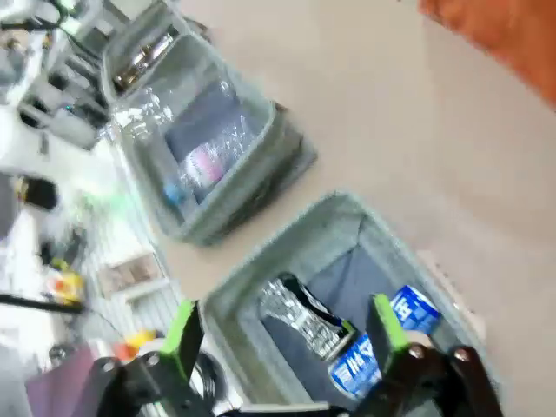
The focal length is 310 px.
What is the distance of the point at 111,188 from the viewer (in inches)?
31.49

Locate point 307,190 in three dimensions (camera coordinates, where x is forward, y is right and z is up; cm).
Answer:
(41.7, 3.8, 3.1)

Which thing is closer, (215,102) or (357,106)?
(357,106)

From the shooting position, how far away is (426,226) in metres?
0.34

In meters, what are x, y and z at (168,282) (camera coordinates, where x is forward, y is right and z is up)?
(0.647, -0.243, -0.151)

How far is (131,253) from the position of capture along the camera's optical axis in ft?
2.35

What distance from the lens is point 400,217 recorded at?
0.36 metres

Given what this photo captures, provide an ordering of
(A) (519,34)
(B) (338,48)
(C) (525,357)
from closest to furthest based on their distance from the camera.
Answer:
1. (C) (525,357)
2. (A) (519,34)
3. (B) (338,48)

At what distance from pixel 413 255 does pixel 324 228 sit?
12.7 centimetres

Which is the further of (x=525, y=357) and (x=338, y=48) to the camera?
(x=338, y=48)

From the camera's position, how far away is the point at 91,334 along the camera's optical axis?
719 mm

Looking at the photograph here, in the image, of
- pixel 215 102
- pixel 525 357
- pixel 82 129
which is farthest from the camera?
pixel 82 129

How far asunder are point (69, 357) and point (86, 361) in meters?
0.07

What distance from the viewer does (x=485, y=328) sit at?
280 mm

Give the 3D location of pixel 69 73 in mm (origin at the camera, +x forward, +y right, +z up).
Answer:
(1739, -1517, 1019)

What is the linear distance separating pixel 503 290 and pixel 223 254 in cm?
37.3

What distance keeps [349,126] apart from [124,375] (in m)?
0.40

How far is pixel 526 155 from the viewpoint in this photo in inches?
11.93

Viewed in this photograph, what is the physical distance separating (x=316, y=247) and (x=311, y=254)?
11mm

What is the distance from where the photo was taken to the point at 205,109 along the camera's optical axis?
0.52 meters

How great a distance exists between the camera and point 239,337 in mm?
372

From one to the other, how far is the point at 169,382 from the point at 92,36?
2203mm
